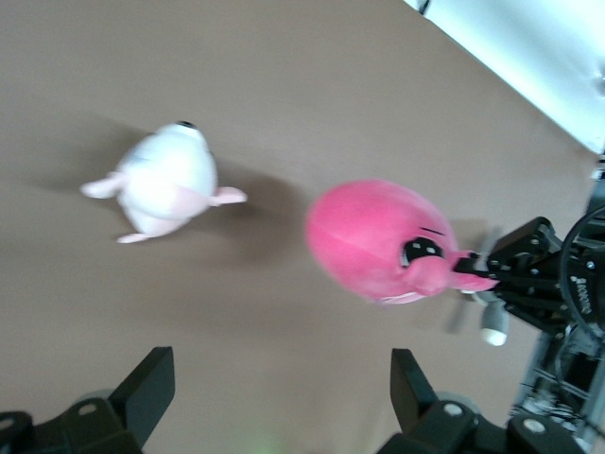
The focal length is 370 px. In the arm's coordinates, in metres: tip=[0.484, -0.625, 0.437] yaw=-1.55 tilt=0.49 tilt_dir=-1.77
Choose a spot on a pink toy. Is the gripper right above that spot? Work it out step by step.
Pink toy: at (393, 236)
Spot straight below the gripper: (168, 232)
Offset right in the image ≈ 0.205 m
Offset up in the image ≈ 0.008 m
Image right, in the arm's axes = (cos(yaw), sin(yaw)) = (cos(-1.55), sin(-1.55)) = (0.021, -1.000)
Image up, in the arm's axes = (-sin(yaw), cos(yaw)) = (1.000, 0.021)
Move = offset right · image right + offset up · image up = 0.205 · (0.021, -1.000) + 0.008 · (1.000, 0.021) = (0.012, -0.205) m
Target = tip + move = (0.484, -0.625) + (0.012, -0.205) = (0.496, -0.830) m
Length of the move = √(0.012² + (-0.205)²) = 0.205 m
Lined up (within 0.02 m)? 0.205 ≥ 0.02, so no
